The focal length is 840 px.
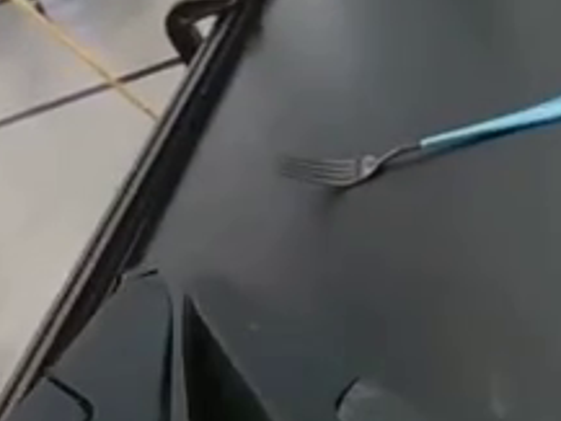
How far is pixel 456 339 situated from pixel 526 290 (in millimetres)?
34

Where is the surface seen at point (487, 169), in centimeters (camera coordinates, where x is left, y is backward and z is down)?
(-9.8, -44.1, -2.1)

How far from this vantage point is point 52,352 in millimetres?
478

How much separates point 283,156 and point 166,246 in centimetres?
9.3

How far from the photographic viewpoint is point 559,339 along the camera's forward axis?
347mm

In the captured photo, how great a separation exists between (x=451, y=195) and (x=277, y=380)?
1.220 ft

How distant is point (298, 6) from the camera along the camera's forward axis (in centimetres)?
71.1

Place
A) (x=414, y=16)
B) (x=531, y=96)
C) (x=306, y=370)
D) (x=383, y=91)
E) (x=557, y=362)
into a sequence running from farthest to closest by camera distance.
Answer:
(x=414, y=16) > (x=383, y=91) > (x=531, y=96) > (x=557, y=362) > (x=306, y=370)

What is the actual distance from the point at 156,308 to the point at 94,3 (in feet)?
14.397

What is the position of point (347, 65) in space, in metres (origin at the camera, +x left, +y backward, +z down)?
(-0.043, -0.594, -0.100)

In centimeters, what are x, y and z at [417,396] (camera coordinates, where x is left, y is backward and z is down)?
(-5.2, -35.6, 7.4)

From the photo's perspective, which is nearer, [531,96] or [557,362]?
[557,362]

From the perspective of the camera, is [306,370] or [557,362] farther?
[557,362]

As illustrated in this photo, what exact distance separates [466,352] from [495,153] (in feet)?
0.408

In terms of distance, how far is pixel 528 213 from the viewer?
405 mm

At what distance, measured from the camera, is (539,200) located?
0.408 metres

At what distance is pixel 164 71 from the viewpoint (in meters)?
3.148

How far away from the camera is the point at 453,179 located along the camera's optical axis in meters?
0.448

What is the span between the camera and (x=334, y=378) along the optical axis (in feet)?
0.256

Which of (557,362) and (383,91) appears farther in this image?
(383,91)

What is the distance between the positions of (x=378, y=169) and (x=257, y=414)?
41.4 centimetres

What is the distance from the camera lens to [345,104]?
55.4cm

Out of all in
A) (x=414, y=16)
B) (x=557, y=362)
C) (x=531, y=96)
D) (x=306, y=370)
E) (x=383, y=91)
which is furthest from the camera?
(x=414, y=16)
